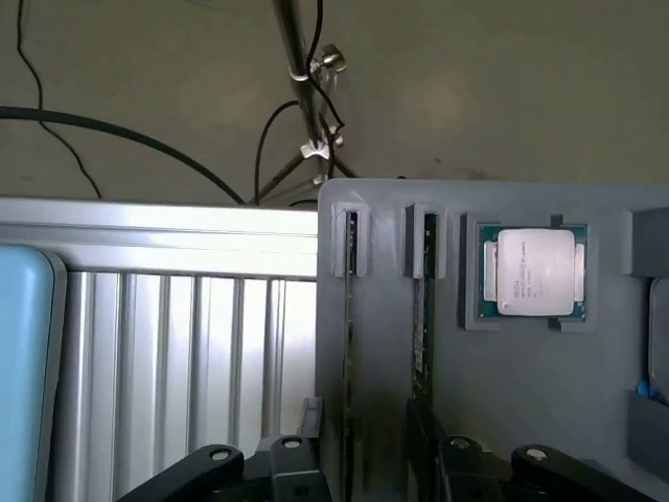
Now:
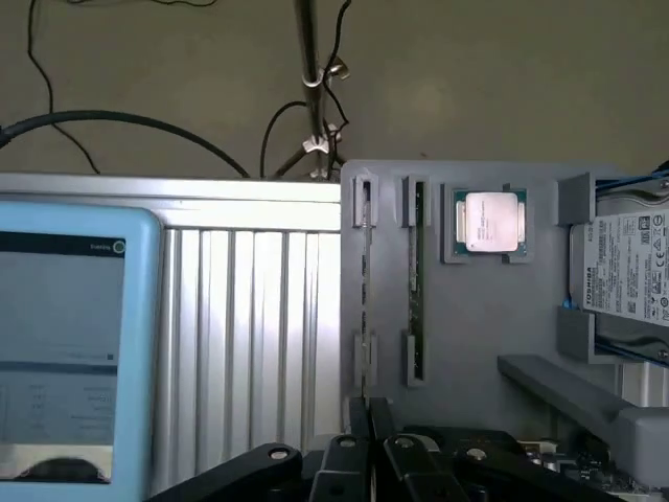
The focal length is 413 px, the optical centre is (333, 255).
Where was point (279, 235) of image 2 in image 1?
[230, 283]
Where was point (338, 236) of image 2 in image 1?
[313, 286]
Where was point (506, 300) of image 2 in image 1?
[552, 382]
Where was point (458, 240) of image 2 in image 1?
[485, 297]
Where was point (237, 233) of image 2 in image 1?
[173, 278]
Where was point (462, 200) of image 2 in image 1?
[493, 239]
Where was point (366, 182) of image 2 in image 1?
[352, 213]
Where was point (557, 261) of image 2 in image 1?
[628, 328]
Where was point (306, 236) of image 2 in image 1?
[269, 284]
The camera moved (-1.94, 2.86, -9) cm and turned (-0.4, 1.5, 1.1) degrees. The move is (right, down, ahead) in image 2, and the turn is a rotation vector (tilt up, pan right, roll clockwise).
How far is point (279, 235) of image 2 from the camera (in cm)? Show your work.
In image 1: (230, 283)
Lens distortion: small
Corrected for the turn = (230, 283) rotated by (0.4, -1.5, -1.1) degrees = (219, 282)
Shift in x = 219 − 279 = -60 px
Pixels from centre = 219 − 333 = -114 px
Depth = (focal length × move right − pixels from centre × move ahead) ÷ shift = (413 × (-1.94) − (-114) × (-9)) ÷ (-60) = (-801.22 − 1026) ÷ (-60) = -1827.22 ÷ (-60) = 30.5 cm
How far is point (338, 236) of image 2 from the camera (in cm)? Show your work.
In image 1: (313, 286)
Lens distortion: small
Corrected for the turn = (313, 286) rotated by (0.4, -1.5, -1.1) degrees = (303, 284)
Shift in y = 284 − 236 = 48 px
Pixels from centre = 284 − 255 = 29 px
Depth = (focal length × move down − pixels from centre × move ahead) ÷ shift = (413 × 2.86 − 29 × (-9)) ÷ 48 = (1181.18 − (-261)) ÷ 48 = 1442.18 ÷ 48 = 30.0 cm
